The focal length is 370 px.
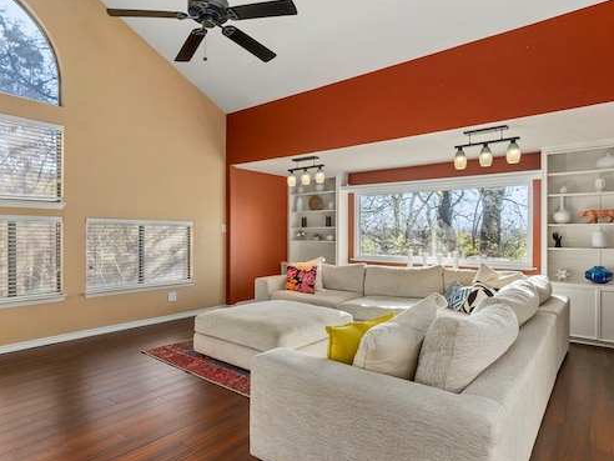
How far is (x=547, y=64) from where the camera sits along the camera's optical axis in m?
3.54

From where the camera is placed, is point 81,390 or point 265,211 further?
point 265,211

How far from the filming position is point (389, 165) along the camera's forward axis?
6.07 meters

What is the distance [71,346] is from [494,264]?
5491mm

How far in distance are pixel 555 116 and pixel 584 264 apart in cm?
215

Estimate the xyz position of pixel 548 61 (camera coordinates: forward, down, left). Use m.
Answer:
(3.53, -1.54, -2.21)

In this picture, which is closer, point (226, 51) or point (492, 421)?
point (492, 421)

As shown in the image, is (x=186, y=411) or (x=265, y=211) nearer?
(x=186, y=411)

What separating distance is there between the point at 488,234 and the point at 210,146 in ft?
14.6

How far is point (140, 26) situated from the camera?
16.0 ft

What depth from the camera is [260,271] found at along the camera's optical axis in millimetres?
6825

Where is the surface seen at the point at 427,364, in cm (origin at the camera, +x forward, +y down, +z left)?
(165, 59, -53)

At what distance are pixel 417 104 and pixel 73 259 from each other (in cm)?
439

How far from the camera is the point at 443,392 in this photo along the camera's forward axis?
1.50 m

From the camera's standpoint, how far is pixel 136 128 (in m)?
5.00

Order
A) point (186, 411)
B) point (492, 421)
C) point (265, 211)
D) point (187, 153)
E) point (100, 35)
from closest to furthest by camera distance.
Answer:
1. point (492, 421)
2. point (186, 411)
3. point (100, 35)
4. point (187, 153)
5. point (265, 211)

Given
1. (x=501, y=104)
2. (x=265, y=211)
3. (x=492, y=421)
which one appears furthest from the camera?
(x=265, y=211)

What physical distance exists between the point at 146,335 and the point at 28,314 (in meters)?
1.27

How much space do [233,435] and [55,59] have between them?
179 inches

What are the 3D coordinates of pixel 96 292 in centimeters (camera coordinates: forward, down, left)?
(455, 78, 262)

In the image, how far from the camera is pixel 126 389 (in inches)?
116

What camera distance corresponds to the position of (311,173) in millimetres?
6359

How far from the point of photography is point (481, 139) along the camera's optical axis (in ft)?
14.7
